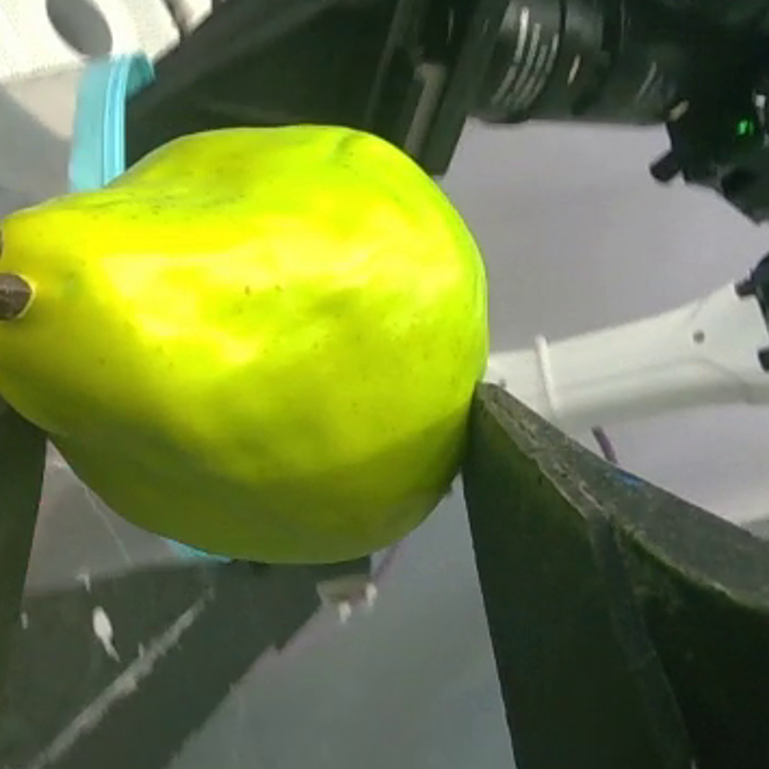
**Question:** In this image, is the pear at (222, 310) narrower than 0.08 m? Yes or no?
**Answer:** yes

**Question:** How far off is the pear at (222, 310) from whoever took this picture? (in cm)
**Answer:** 10.5 cm

